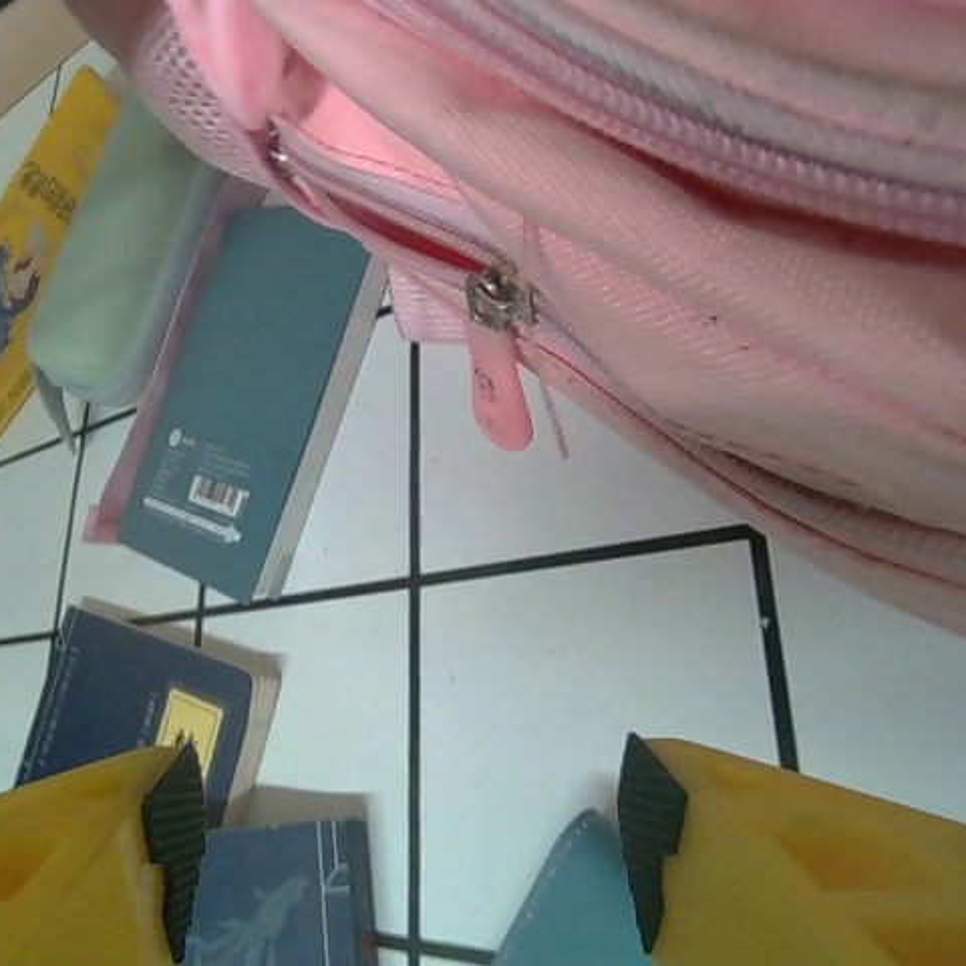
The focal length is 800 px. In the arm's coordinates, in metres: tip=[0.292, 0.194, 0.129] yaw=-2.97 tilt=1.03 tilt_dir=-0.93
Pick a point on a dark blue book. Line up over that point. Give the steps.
Dark blue book: pixel (284, 890)
Going straight down, the gripper lands at: (721, 802)
Error right in the picture ~ -0.122 m
Error up in the picture ~ -0.019 m
Picture right, in the arm's axes = (cos(yaw), sin(yaw)) = (cos(-2.97), sin(-2.97)) = (-0.985, -0.171)
Picture up, in the arm's axes = (-sin(yaw), cos(yaw)) = (0.171, -0.985)
Move = error right * picture right + error up * picture up = -0.122 * (-0.985, -0.171) + (-0.019) * (0.171, -0.985) = (0.117, 0.040) m
Goal = tip + move = (0.292, 0.194) + (0.117, 0.040) = (0.409, 0.234) m
Distance to move = sqrt(0.117**2 + 0.040**2) = 0.124 m
Lined up to begin with (within 0.02 m)? 0.124 >= 0.02, so no
